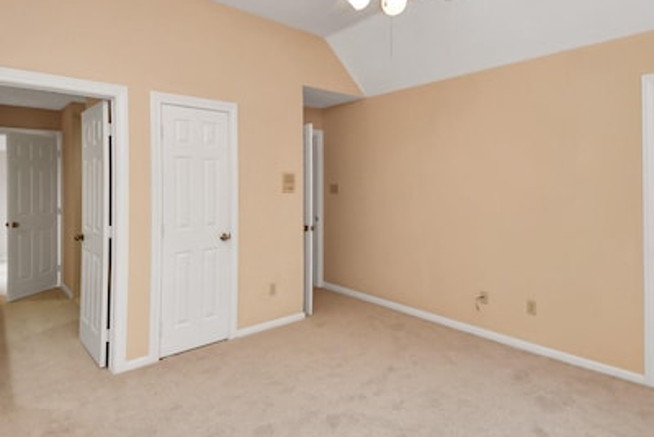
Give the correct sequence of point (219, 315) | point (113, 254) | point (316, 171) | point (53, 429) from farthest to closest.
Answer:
1. point (316, 171)
2. point (219, 315)
3. point (113, 254)
4. point (53, 429)

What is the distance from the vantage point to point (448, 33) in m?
3.43

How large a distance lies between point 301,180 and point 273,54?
1.27 m

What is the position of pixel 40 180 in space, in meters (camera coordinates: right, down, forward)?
(-3.75, -0.51, 5.02)

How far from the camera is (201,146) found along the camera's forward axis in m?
3.32

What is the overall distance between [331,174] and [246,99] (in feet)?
6.57

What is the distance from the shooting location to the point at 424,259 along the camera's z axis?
437cm

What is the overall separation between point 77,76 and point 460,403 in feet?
10.9

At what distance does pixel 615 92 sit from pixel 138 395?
3913mm

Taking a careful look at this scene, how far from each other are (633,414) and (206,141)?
11.2 feet

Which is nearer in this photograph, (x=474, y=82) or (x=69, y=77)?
(x=69, y=77)

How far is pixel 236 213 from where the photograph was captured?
361 centimetres

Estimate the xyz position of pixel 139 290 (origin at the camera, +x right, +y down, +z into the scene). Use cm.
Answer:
(-144, 53, 310)

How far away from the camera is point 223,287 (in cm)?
361

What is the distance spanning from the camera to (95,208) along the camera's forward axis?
10.5ft

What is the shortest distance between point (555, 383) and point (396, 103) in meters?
2.86

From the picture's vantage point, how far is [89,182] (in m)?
3.32

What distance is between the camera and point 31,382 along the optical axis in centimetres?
284

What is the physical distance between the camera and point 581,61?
3.10 m

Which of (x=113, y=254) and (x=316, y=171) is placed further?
(x=316, y=171)

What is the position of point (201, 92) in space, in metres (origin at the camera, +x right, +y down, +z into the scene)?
(-1.07, -1.08, 3.26)

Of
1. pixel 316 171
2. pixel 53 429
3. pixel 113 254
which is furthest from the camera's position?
pixel 316 171

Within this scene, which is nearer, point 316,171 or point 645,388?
point 645,388
